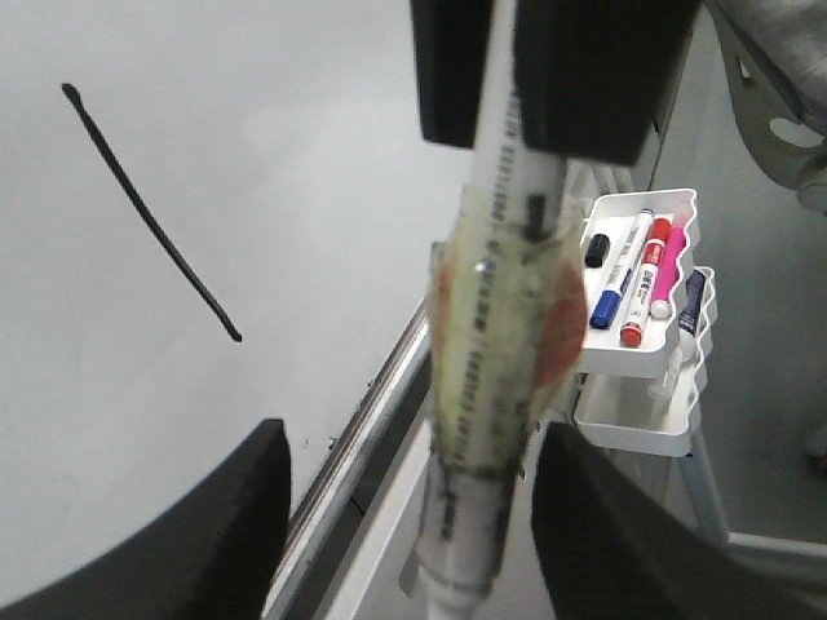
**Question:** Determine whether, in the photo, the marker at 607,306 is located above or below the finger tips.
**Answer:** The marker at 607,306 appears above the finger tips in the photo.

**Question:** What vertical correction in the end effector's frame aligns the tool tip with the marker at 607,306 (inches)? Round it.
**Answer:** Shift 4 in down.

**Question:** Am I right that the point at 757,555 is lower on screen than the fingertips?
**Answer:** Yes.

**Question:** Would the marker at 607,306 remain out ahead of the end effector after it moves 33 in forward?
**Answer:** no

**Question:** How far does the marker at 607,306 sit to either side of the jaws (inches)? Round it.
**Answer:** Approximately 6 in right.

